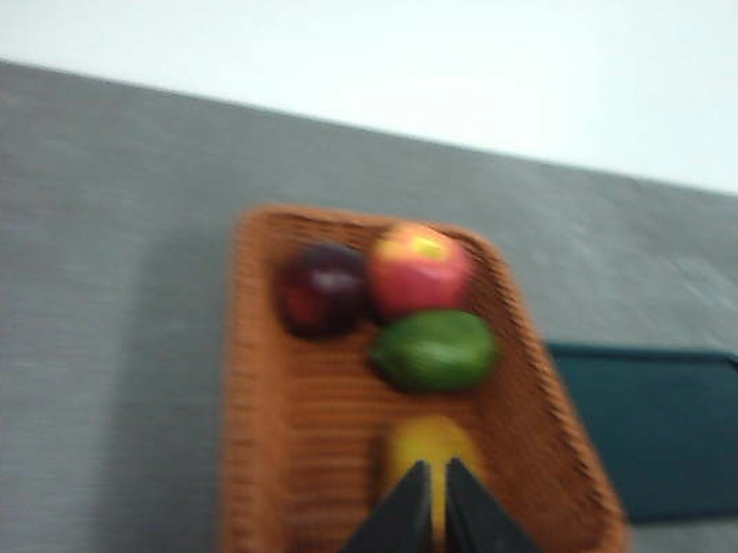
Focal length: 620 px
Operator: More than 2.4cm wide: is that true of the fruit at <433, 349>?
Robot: yes
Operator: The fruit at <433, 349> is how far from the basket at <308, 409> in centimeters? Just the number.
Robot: 8.5
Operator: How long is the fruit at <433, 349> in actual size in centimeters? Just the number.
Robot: 8.2
